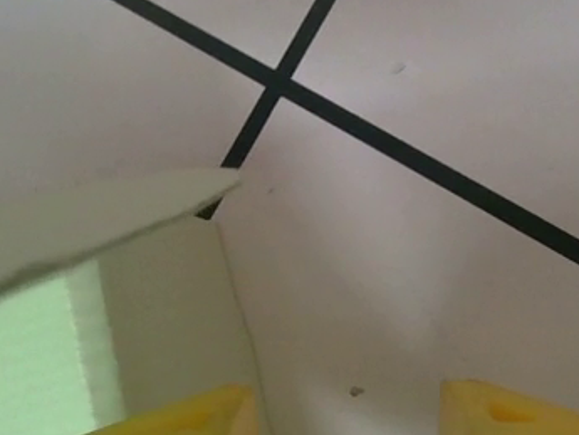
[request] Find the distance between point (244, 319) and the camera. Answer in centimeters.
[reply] 13.4 cm
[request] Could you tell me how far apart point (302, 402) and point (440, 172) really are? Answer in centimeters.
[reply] 5.1 cm
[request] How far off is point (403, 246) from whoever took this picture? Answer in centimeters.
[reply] 12.4 cm
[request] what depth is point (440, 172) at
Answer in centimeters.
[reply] 12.3 cm
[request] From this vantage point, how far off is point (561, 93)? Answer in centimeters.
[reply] 11.7 cm
